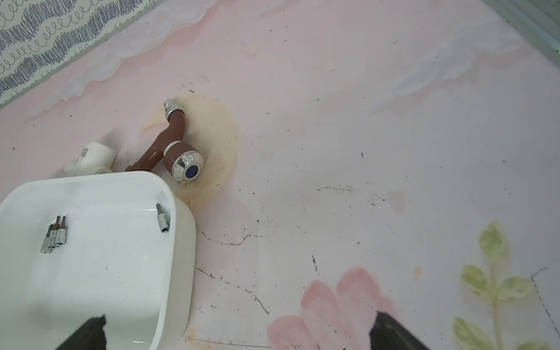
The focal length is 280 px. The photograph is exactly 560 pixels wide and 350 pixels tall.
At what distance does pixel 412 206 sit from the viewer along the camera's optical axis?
0.853 ft

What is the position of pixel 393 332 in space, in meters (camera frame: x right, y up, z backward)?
(0.032, -0.043, -0.090)

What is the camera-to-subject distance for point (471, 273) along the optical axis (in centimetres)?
23.7

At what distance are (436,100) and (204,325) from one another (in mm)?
291

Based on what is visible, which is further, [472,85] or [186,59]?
[186,59]

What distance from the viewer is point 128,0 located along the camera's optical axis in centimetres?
43.1

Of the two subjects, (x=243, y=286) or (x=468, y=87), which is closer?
(x=243, y=286)

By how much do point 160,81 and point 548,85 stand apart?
40.3 centimetres

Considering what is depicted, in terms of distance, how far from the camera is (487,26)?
0.984ft

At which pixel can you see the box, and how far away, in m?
(181, 272), 0.237 m

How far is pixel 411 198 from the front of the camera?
0.262 metres

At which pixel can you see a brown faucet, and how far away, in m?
[176, 143], 0.291 m

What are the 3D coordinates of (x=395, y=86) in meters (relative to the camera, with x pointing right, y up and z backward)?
(0.110, 0.082, -0.299)

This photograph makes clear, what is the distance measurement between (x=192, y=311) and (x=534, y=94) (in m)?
0.348

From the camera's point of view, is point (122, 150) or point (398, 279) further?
point (122, 150)

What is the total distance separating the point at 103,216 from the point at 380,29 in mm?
377

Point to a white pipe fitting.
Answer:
(93, 160)

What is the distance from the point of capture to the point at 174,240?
22.1cm

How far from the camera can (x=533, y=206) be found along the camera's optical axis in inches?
9.64

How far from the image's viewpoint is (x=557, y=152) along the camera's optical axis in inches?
10.00
